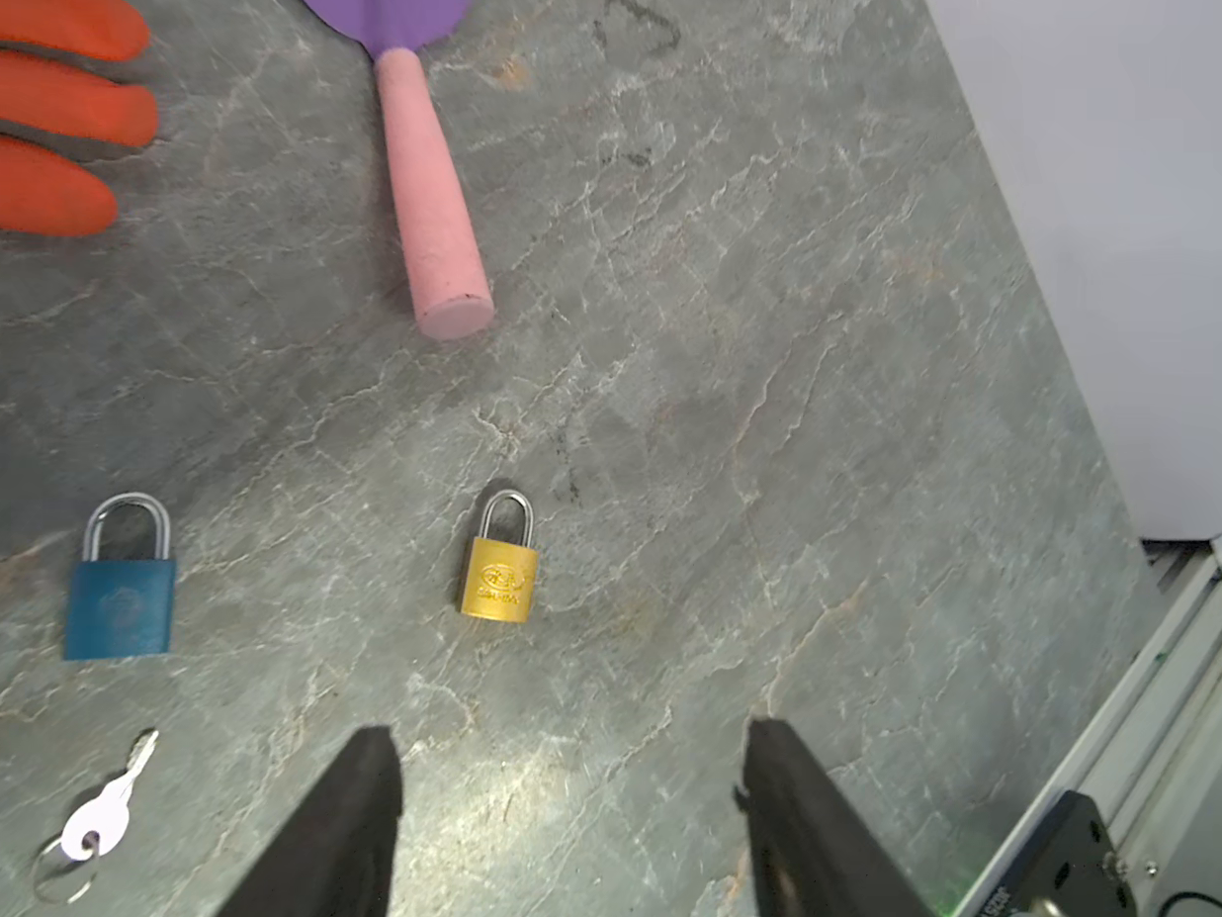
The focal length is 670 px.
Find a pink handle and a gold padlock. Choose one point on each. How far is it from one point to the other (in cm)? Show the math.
Pink handle: at (453, 304), depth ≈ 20.8 cm
Gold padlock: at (499, 584), depth ≈ 22.7 cm
Difference across the image ≈ 8.8 cm
Depth difference = 22.7 - 20.8 = 1.9 cm
Distance = √(difference across the image² + depth difference²) = √(8.8² + 1.9²) = 9.0 cm
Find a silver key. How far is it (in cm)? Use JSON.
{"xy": [90, 835], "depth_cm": 17.8}
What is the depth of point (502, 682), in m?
0.23
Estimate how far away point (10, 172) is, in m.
0.18
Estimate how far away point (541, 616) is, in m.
0.24
